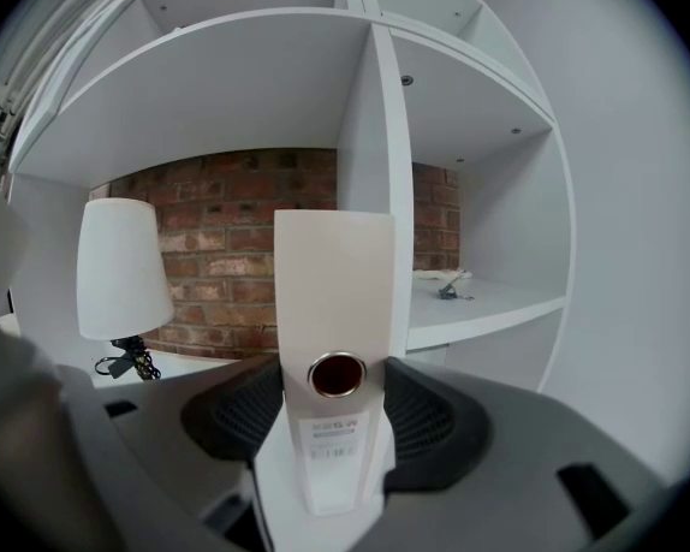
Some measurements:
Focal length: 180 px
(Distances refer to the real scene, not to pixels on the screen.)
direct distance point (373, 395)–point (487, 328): 10 cm
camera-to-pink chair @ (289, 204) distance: no pink chair in this image
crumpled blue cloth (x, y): crumpled blue cloth not visible
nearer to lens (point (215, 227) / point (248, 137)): point (248, 137)
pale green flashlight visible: no
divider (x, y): (362, 118)
